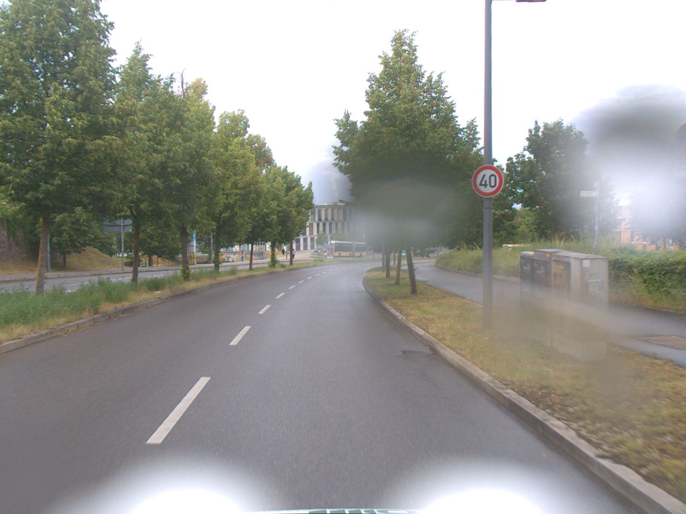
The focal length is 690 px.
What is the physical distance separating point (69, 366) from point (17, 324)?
387 centimetres

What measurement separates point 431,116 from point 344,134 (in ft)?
9.63

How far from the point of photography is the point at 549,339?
10949 mm

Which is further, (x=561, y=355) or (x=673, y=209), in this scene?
(x=673, y=209)

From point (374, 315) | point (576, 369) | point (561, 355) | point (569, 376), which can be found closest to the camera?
point (569, 376)

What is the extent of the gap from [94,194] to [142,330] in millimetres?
3782

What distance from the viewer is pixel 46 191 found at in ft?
45.7

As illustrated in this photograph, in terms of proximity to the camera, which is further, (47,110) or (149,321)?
(149,321)

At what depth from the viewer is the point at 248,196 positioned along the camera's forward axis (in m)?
36.4

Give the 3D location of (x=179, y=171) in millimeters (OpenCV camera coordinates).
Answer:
(-5311, -2626, 22307)

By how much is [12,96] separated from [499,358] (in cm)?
1111

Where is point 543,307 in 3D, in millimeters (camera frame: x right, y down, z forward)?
(3174, 769, 11062)

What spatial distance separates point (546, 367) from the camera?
9016 mm

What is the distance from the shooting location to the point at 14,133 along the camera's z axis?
13.7 meters

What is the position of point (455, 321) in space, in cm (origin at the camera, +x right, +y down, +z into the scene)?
(248, 136, 1539)

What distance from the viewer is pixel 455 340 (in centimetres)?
1164

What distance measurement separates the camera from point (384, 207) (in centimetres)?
2400

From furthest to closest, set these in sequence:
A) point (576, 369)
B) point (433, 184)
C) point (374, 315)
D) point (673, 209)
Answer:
point (673, 209) > point (433, 184) > point (374, 315) > point (576, 369)

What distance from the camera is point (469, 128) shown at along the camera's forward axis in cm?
2350

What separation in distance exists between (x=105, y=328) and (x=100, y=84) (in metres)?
4.92

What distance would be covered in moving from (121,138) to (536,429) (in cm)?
1165

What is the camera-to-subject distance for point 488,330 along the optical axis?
514 inches
